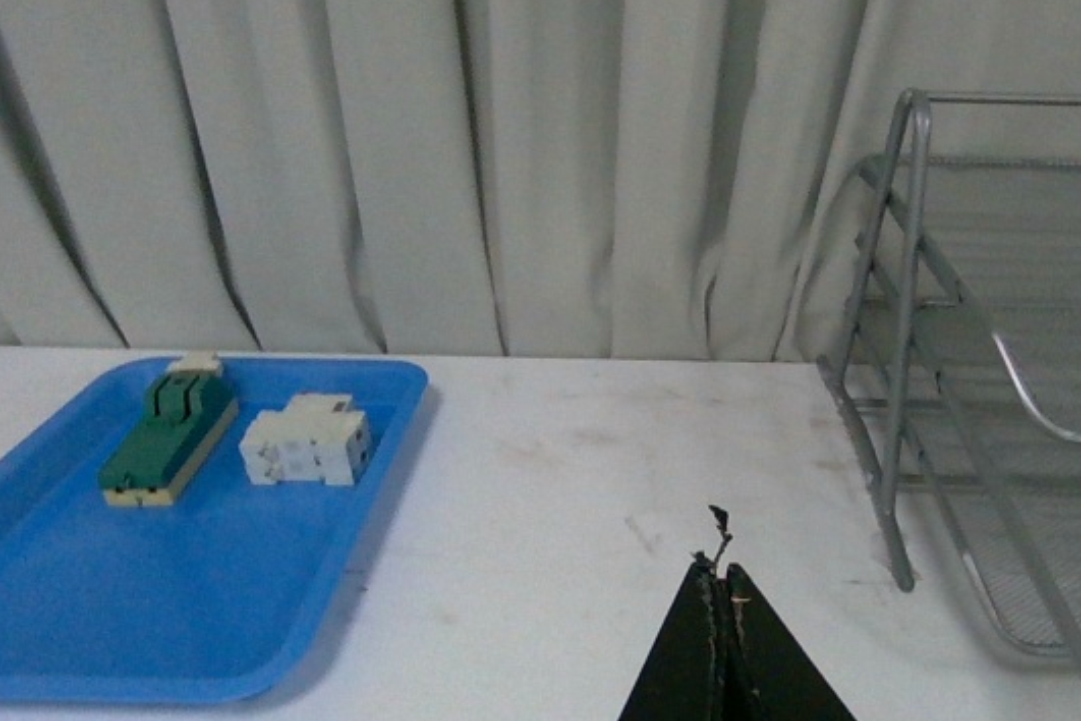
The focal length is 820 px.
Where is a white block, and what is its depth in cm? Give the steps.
Position in the image: (306, 442)
Opposite edges: (241, 439), (371, 439)
Size in pixels = 371 − 241 = 130 px
Real size ≈ 9.0 cm
Depth = focal length × real size ÷ size in pixels = 820 × 9.0 ÷ 130 = 56.8 cm
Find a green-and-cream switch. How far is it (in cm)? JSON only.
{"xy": [167, 436], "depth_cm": 59.9}
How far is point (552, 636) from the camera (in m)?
0.460
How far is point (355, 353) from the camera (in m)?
0.713
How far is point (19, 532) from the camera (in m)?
0.538
